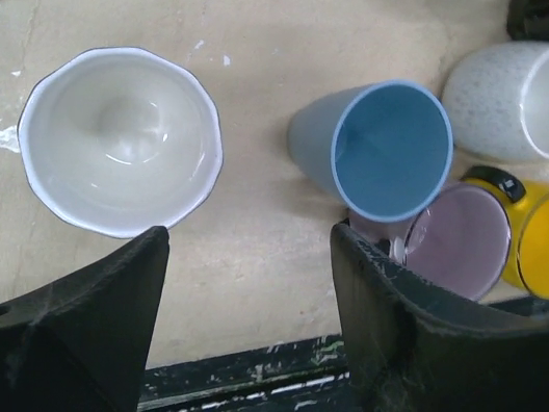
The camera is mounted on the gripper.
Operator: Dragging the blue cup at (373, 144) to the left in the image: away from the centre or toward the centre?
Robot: Toward the centre.
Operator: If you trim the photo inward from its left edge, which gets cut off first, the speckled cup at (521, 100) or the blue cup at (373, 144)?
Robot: The blue cup.
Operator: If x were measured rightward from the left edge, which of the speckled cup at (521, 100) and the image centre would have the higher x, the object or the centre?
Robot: The object.
